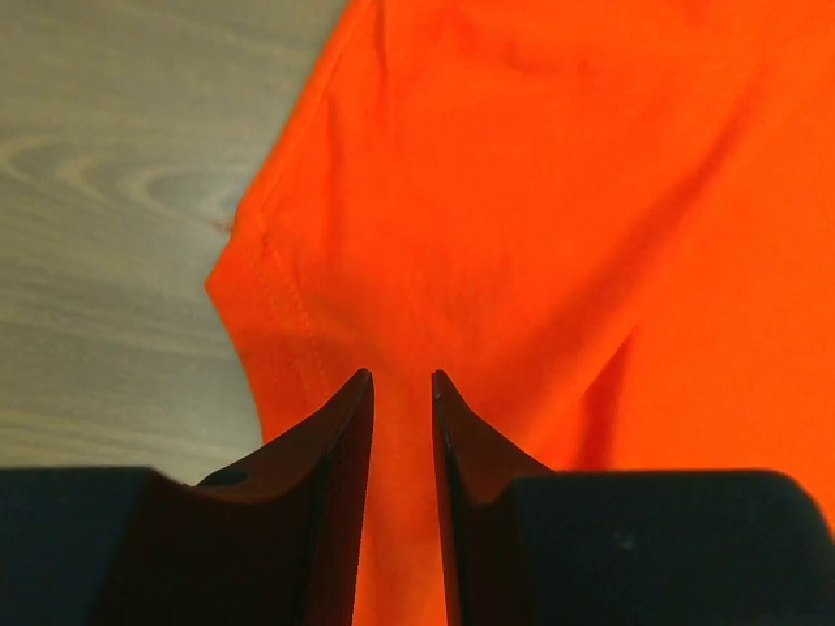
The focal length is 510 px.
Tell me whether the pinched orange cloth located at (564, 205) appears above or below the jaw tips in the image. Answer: above
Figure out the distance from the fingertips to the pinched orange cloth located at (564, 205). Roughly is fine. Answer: 0.10 metres
